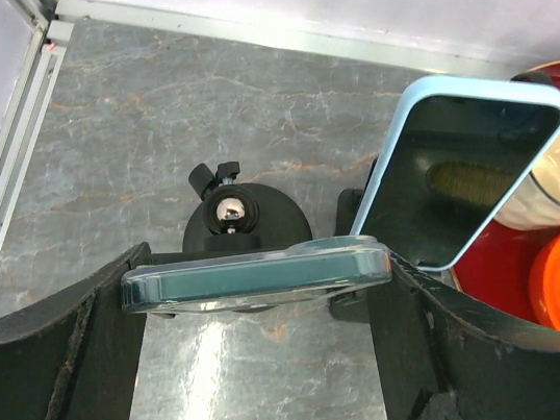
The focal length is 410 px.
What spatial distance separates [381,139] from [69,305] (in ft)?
1.11

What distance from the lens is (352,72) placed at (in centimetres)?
39.6

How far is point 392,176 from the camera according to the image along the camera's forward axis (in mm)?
221

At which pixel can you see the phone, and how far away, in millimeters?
[255,278], 105 millimeters

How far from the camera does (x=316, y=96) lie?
39.1cm

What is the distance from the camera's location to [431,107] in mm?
183

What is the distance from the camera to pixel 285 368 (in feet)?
1.12

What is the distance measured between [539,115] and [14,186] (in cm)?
41.3

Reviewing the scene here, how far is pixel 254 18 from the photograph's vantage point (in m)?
0.41

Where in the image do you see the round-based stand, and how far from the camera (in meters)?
(240,218), 0.194 meters

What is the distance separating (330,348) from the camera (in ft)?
1.13

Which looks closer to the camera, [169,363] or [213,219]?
[213,219]

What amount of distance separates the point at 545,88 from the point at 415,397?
153mm

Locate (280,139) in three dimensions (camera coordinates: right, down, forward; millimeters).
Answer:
(0, -66, 382)

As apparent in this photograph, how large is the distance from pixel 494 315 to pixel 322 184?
0.954ft

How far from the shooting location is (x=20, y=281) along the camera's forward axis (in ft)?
1.16

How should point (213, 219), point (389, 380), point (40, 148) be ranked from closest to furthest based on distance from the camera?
point (389, 380) < point (213, 219) < point (40, 148)

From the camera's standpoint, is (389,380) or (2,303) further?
(2,303)

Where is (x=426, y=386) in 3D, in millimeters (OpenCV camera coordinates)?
(33, 40, 93)
